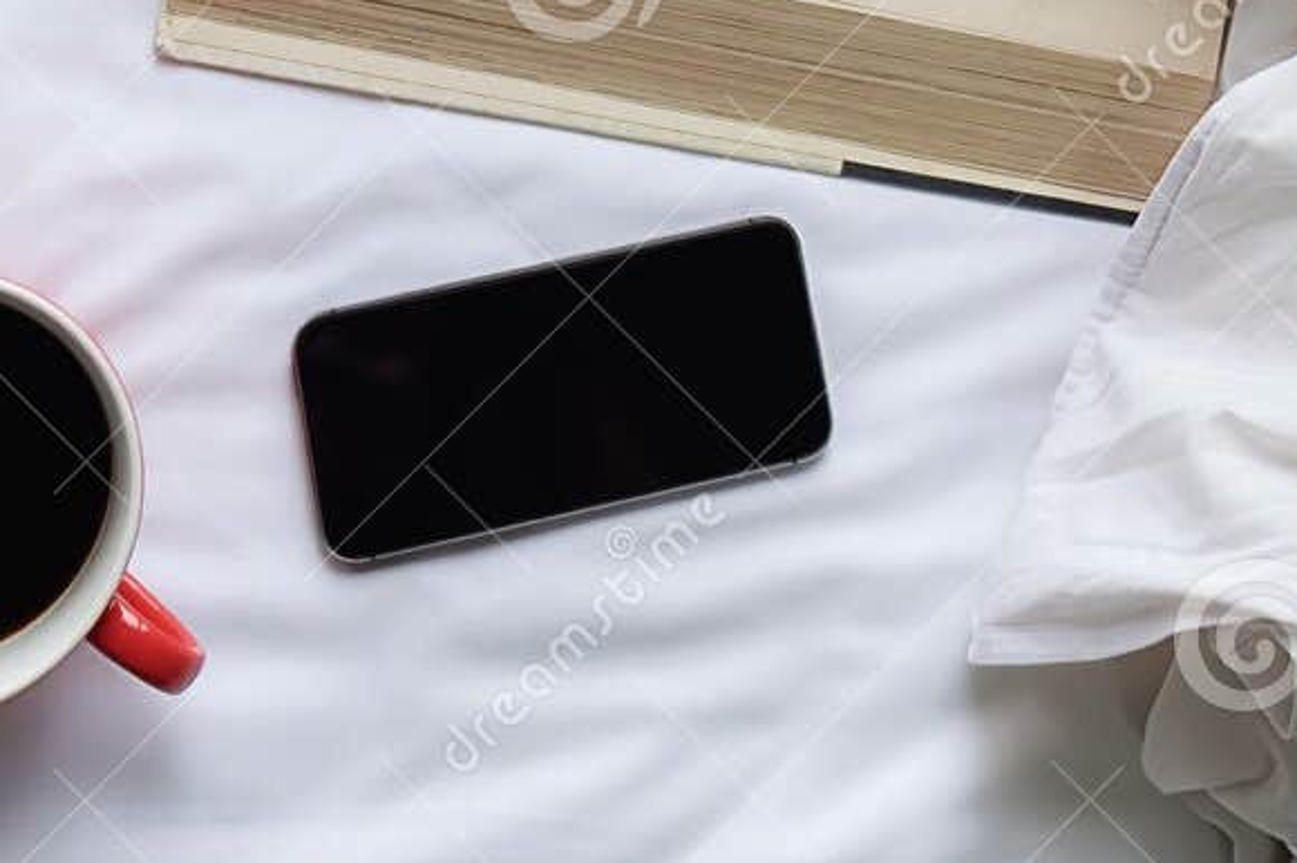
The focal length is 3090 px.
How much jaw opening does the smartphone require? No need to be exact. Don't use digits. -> seven centimetres
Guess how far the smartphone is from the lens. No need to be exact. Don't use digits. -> eighty-one centimetres
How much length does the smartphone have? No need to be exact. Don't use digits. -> thirteen centimetres
